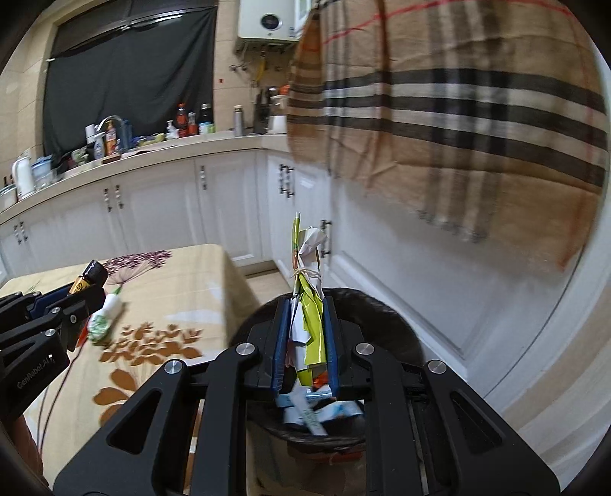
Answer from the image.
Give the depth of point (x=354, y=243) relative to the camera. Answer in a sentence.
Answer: Relative to the camera, point (x=354, y=243) sits at a depth of 56.5 centimeters.
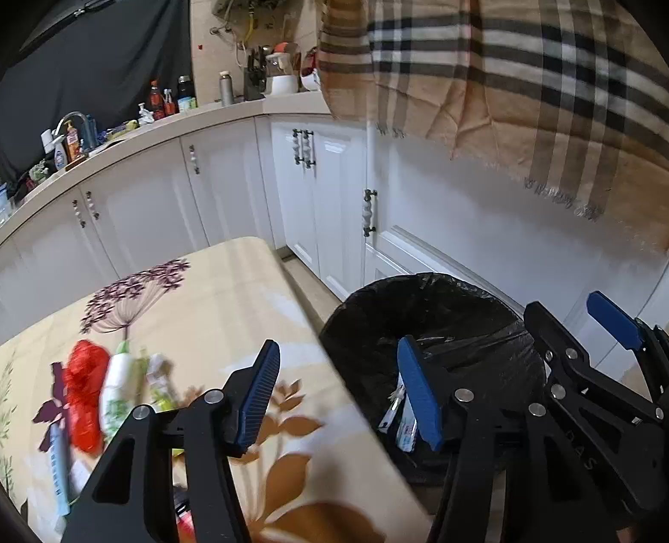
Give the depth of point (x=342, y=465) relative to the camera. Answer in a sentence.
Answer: Relative to the camera, point (x=342, y=465) sits at a depth of 11.9 centimeters.
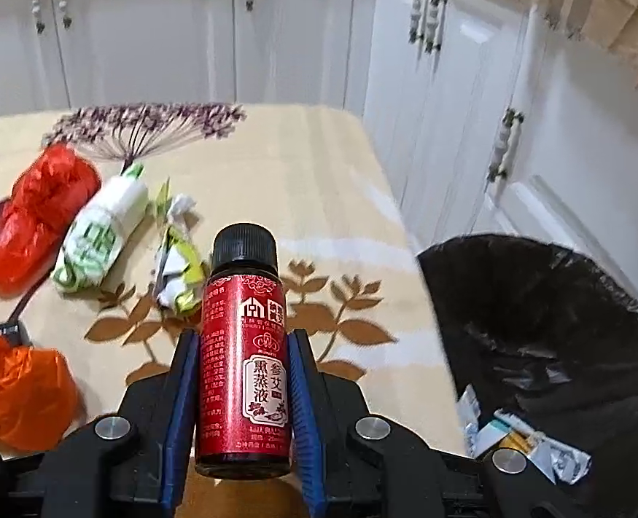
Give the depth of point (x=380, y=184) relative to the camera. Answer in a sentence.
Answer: Relative to the camera, point (x=380, y=184) sits at a depth of 28.9 centimeters.
